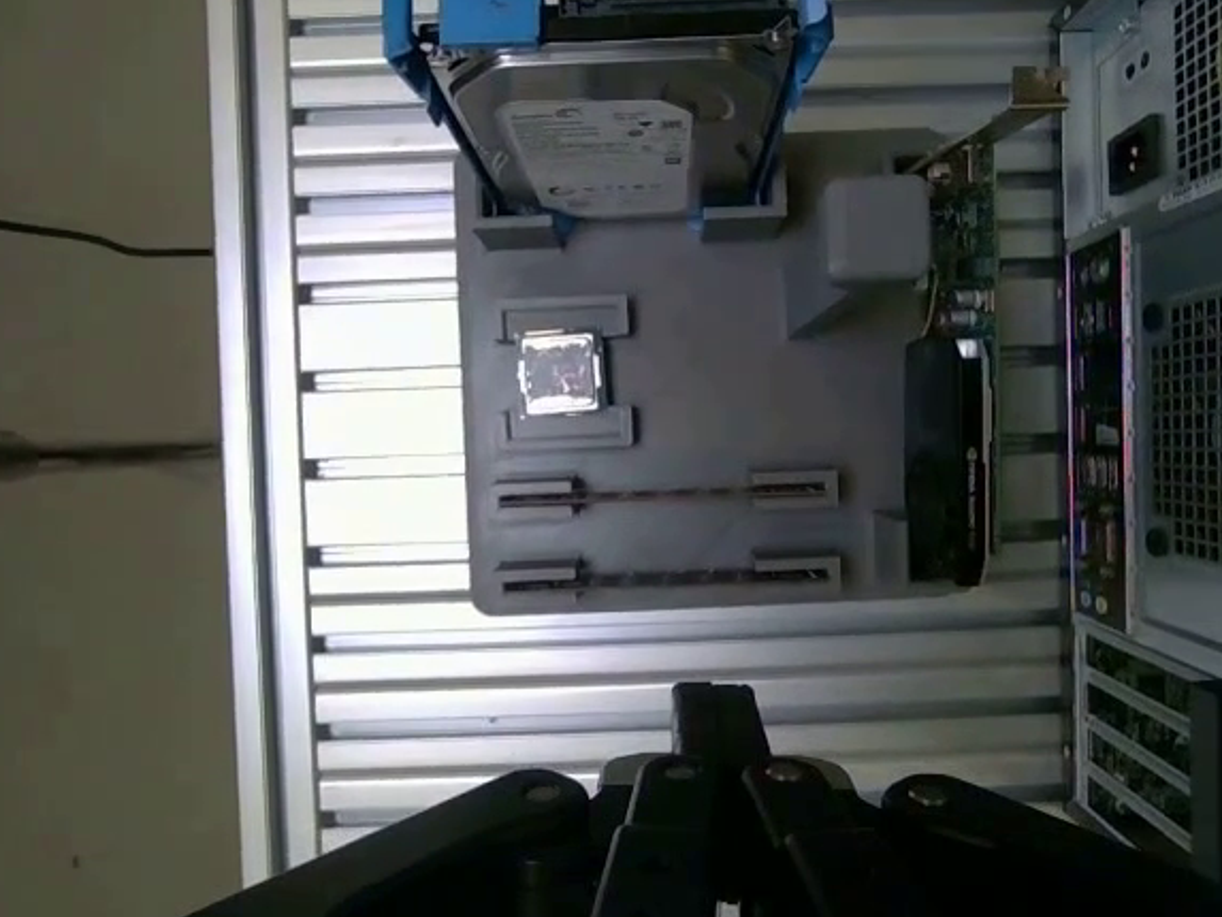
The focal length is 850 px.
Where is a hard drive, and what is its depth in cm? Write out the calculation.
Pixel: (606, 101)
Edges: (424, 98), (799, 90)
Apparent size = sqrt((799 - 424)^2 + (98 - 90)^2) = 375 px
Actual size: about 10.9 cm
Depth = focal length * actual size / apparent size = 850 * 10.9 / 375 = 24.7 cm
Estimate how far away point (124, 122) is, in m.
1.17
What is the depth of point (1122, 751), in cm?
32.8
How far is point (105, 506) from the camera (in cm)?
118.6
